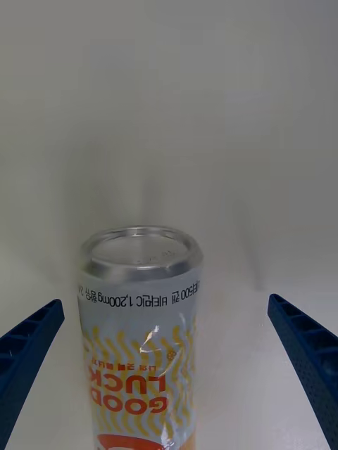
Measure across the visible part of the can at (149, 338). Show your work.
True span ≈ 4.5 cm
Opposite edges: (83, 338), (194, 338)
Span in the image = 194 − 83 = 111 px
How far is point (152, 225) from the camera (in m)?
0.137
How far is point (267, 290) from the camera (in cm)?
14.1
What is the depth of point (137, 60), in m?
0.113
